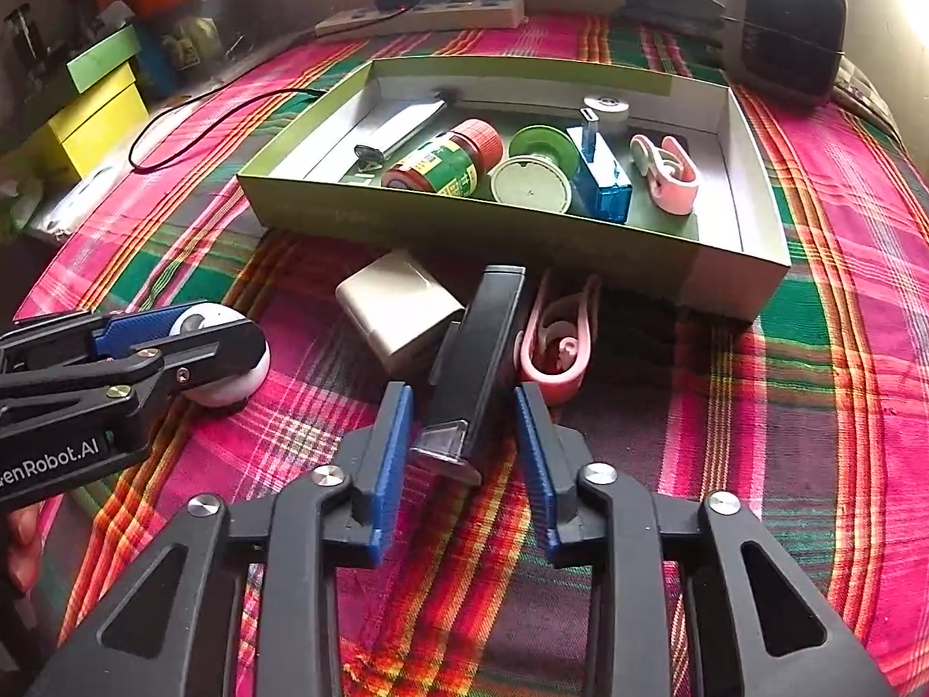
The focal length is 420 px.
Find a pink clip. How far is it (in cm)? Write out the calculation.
Pixel: (553, 350)
Edge pixels: (526, 327), (591, 346)
Apparent span = √((591 − 526)² + (346 − 327)²) = 68 px
Real span ≈ 2.1 cm
Depth = focal length × real span / apparent span = 420 × 2.1 / 68 = 13.0 cm
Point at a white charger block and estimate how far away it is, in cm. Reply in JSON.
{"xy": [228, 391], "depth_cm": 13.5}
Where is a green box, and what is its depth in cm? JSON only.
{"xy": [723, 258], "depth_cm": 12.0}
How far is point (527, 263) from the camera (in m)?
0.157
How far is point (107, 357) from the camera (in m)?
0.122
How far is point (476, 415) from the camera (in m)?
0.105
